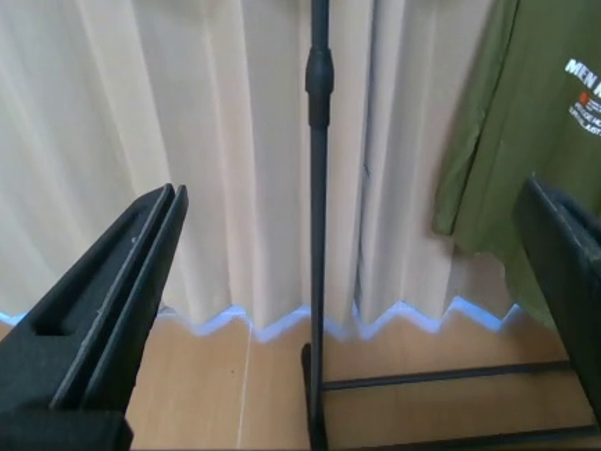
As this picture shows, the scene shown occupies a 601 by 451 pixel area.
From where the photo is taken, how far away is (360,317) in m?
1.132

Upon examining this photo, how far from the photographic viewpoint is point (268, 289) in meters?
1.061

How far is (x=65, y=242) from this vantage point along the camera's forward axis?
102.1 centimetres

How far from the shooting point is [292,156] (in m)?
0.843

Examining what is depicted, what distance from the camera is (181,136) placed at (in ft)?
2.695

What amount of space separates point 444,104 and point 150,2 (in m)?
0.500

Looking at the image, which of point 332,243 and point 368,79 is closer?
point 368,79

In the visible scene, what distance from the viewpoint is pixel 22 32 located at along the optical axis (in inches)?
27.16

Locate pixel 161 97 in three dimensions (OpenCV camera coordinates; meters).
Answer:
(-0.237, -0.218, 0.766)

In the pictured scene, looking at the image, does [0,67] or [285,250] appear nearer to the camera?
[0,67]

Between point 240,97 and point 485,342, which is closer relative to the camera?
point 240,97

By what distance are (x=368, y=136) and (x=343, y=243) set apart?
0.846 ft

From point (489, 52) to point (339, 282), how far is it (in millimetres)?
604

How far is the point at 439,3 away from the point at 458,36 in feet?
0.204

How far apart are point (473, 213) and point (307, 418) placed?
0.572 m

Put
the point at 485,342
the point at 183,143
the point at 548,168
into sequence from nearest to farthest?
the point at 548,168 < the point at 183,143 < the point at 485,342

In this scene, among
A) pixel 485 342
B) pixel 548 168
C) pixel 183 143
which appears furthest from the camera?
pixel 485 342

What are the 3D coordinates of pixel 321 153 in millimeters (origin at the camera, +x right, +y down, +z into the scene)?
(23, -82, 506)

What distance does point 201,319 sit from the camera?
1.143 m

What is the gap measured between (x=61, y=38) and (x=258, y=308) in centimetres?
69.2

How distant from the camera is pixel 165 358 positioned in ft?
3.629

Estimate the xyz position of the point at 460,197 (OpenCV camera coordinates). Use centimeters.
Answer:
(26.5, -4.7, 73.6)

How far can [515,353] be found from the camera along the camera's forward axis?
1102mm
